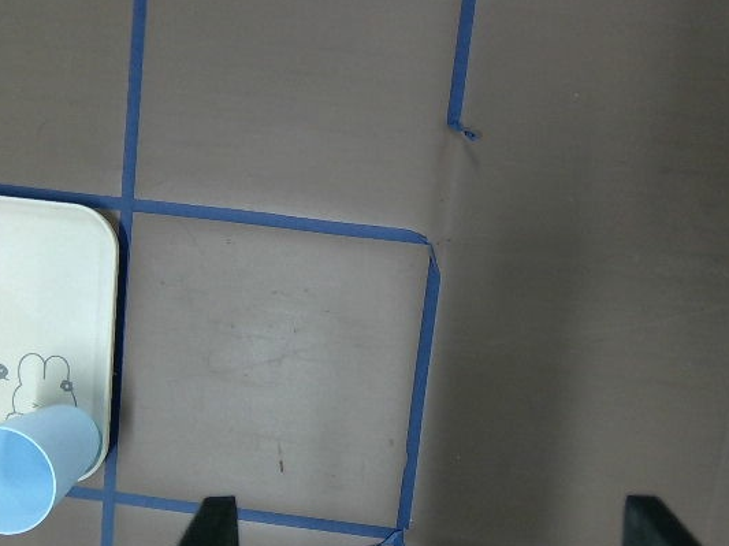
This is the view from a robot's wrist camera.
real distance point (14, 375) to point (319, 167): 11.7 in
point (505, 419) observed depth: 19.2 in
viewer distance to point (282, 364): 19.6 in
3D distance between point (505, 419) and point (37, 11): 18.4 in
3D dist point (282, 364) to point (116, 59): 10.3 in
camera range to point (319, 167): 18.8 in
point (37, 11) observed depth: 19.0 in
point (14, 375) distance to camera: 20.3 in
